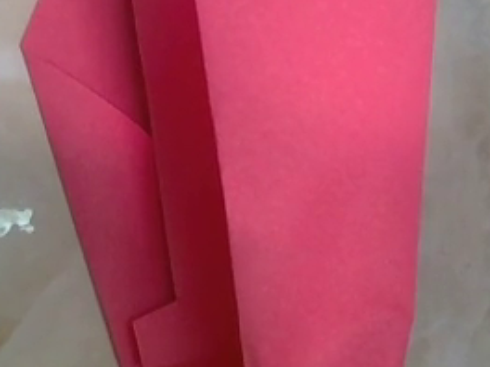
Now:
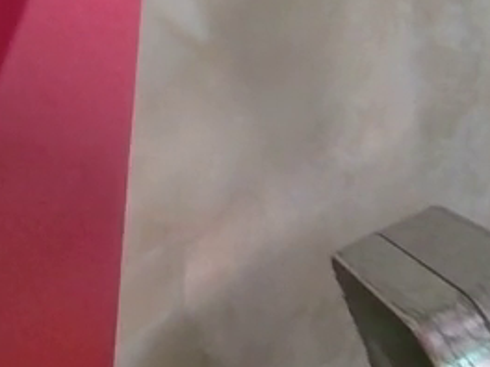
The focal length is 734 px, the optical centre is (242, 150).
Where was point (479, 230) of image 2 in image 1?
moved
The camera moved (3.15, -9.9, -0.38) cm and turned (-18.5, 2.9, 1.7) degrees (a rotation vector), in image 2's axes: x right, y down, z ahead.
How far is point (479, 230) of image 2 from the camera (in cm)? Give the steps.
Match in image 1: it moved, so can't triangulate
Estimated depth ≈ 12.0 cm
